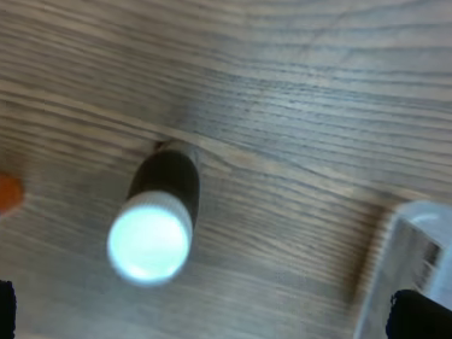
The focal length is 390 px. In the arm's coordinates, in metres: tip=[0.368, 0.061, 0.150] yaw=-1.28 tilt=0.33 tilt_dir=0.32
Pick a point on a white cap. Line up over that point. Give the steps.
White cap: pixel (148, 237)
Going straight down, the gripper lands at: (199, 239)
Offset right in the image ~ -0.018 m
Offset up in the image ~ 0.003 m
Image right, in the arm's axes = (cos(yaw), sin(yaw)) = (cos(-1.28), sin(-1.28)) = (0.287, -0.958)
Image up, in the arm's axes = (-sin(yaw), cos(yaw)) = (0.958, 0.287)
Move = offset right * image right + offset up * image up = -0.018 * (0.287, -0.958) + 0.003 * (0.958, 0.287) = (-0.002, 0.018) m
New position = tip + move = (0.368, 0.061) + (-0.002, 0.018) = (0.366, 0.079) m
Distance to move = sqrt((-0.002)**2 + 0.018**2) = 0.018 m
Already lined up (within 0.02 m)? 0.018 < 0.02, so yes
